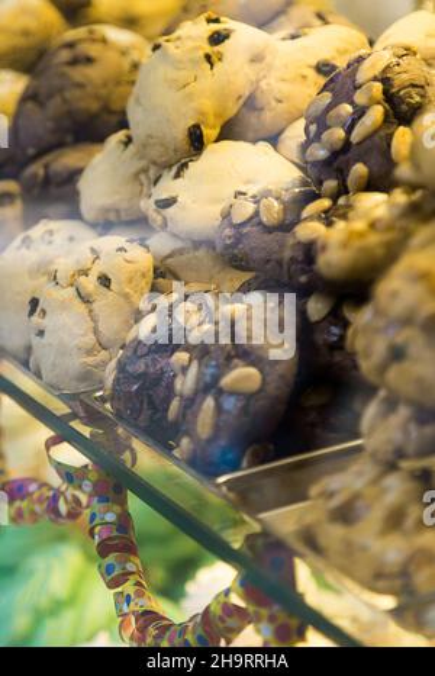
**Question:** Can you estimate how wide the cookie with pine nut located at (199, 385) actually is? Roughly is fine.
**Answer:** Maybe 77 millimetres.

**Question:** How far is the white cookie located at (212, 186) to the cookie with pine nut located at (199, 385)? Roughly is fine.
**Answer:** roughly 159 millimetres

